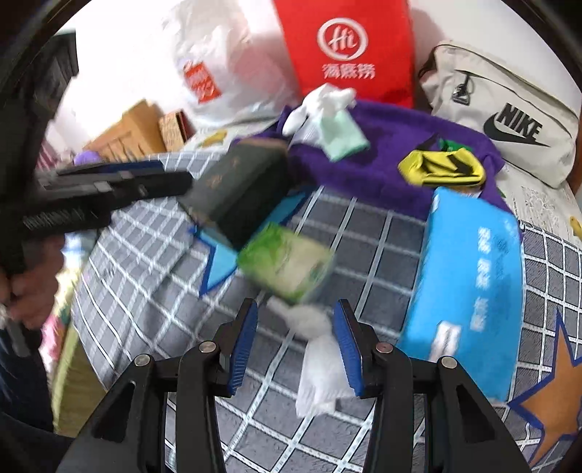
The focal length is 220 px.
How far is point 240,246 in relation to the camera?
0.768ft

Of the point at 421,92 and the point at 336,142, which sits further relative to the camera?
the point at 421,92

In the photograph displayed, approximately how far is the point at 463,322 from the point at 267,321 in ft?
0.499

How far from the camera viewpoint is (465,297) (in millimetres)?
106

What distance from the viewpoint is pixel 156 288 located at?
0.735 ft

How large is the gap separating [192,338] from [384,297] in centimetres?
18.3

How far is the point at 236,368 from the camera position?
0.072 m

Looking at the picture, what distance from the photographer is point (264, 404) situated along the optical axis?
0.482 feet

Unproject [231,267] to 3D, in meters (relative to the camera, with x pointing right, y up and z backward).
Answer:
(-0.067, -0.022, -0.228)

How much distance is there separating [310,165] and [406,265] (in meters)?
0.151

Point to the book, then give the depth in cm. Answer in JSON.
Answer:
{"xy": [240, 182], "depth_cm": 20.9}

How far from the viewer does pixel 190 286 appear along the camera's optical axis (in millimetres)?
224

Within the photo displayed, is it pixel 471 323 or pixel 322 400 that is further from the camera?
pixel 322 400

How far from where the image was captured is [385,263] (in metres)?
0.195

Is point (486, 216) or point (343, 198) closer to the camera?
point (486, 216)

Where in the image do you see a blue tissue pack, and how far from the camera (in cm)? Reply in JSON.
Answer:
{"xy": [473, 284], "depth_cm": 10.8}

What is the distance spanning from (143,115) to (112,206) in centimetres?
95.1

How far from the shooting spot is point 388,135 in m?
0.300

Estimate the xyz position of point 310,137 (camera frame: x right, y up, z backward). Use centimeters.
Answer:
(1.9, 13.9, -26.0)
